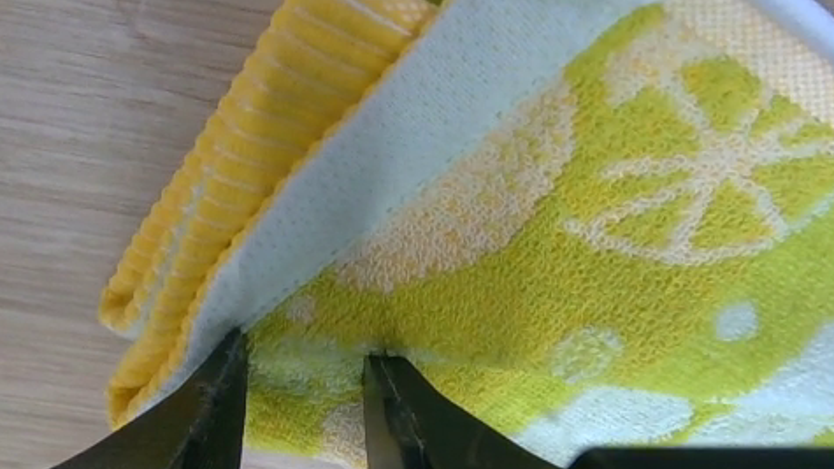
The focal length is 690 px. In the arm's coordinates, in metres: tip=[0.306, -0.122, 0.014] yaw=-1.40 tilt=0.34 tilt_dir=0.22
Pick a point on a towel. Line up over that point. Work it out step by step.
Towel: at (539, 144)
Where the gripper would land: (309, 351)
Offset right in the picture ~ 0.042 m
Offset up in the picture ~ 0.048 m
Picture right, in the arm's axes = (cos(yaw), sin(yaw)) = (cos(-1.40), sin(-1.40)) = (0.170, -0.985)
Picture up, in the arm's axes = (-sin(yaw), cos(yaw)) = (0.985, 0.170)
Move = offset right * picture right + offset up * picture up = 0.042 * (0.170, -0.985) + 0.048 * (0.985, 0.170) = (0.054, -0.033) m
Goal = tip + move = (0.306, -0.122) + (0.054, -0.033) = (0.360, -0.155) m
Distance to move = sqrt(0.054**2 + (-0.033)**2) = 0.063 m
Lined up before moving (within 0.02 m)? 0.063 >= 0.02, so no
